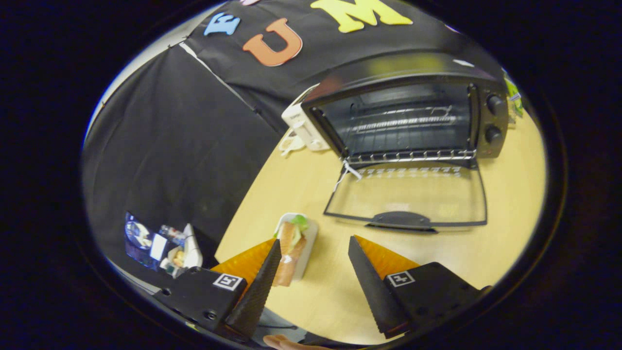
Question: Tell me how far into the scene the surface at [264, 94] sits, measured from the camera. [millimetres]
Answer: It's 779 mm away.

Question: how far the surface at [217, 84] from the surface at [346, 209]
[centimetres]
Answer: Roughly 110.7 cm in a straight line.

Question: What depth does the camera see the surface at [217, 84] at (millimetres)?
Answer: Somewhere near 693 mm.

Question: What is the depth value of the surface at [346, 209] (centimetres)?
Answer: 31.4 cm, roughly.

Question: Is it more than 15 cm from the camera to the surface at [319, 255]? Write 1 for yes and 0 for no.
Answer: 1

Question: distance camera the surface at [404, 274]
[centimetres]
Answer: About 6.1 cm from the camera.

